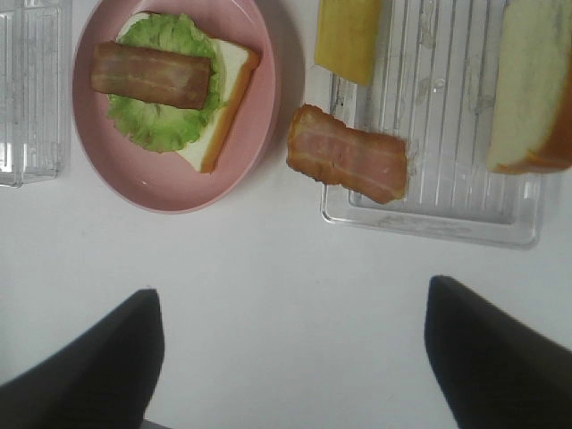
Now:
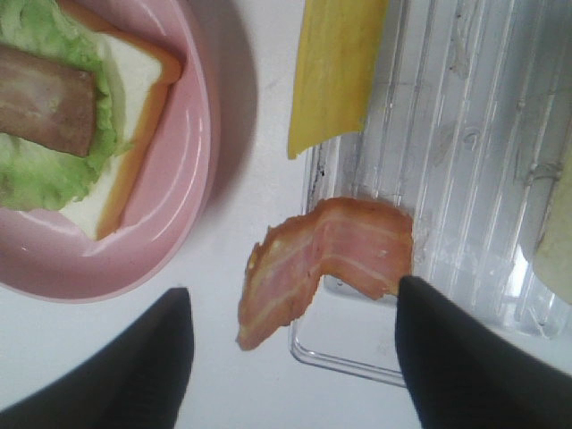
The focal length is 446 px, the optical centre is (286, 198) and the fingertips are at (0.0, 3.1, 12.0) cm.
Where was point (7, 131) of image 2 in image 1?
[155, 101]
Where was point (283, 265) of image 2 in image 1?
[314, 136]
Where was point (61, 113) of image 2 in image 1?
[188, 85]
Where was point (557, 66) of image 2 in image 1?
[486, 35]
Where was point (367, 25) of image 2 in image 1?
[368, 22]
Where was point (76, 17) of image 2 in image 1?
[202, 30]
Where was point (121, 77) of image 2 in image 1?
[225, 62]
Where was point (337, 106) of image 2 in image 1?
[349, 61]
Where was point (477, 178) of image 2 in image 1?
[446, 113]
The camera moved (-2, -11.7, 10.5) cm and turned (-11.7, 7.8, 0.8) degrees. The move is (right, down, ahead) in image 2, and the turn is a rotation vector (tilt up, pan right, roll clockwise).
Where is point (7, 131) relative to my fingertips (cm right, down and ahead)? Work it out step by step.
Match in image 1: (155, 101)
Lens distortion: small
With the camera's turn undone = (155, 101) rotated by (11.7, -7.8, -0.8) degrees = (71, -6)
Shift in y = -6 - 131 = -137 px
Pixels from centre = -6 - 198 = -204 px
Depth = (focal length * move down - pixels from centre * move ahead) / shift = (446 * (-11.7) - (-204) * 10.5) / (-137) = (-5218.2 - (-2142)) / (-137) = -3076.2 / (-137) = 22.5 cm
Right of the camera ~ -13.9 cm
Down from the camera ~ -3.3 cm
From the fingertips = (right, down, depth) - fingertips = (-13.9, -3.3, 22.5) - (0.0, 3.1, 12.0) = (-13.9, -6.4, 10.5) cm
Between the fingers? no
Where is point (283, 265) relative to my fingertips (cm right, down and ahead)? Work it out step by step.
Match in image 1: (314, 136)
Lens distortion: small
With the camera's turn undone = (314, 136) rotated by (11.7, -7.8, -0.8) degrees = (251, 39)
Shift in y = 39 - 265 = -226 px
Pixels from centre = 39 - 198 = -159 px
Depth = (focal length * move down - pixels from centre * move ahead) / shift = (446 * (-11.7) - (-159) * 10.5) / (-226) = (-5218.2 - (-1669.5)) / (-226) = -3548.7 / (-226) = 15.7 cm
Right of the camera = (x - centre x) * depth / focal length = (283 - 286) * 15.7 / 446 = -0.1 cm
Down from the camera = (y - centre y) * depth / focal length = (265 - 198) * 15.7 / 446 = 2.4 cm
From the fingertips = (right, down, depth) - fingertips = (-0.1, 2.4, 15.7) - (0.0, 3.1, 12.0) = (-0.1, -0.7, 3.7) cm
Between the fingers? no
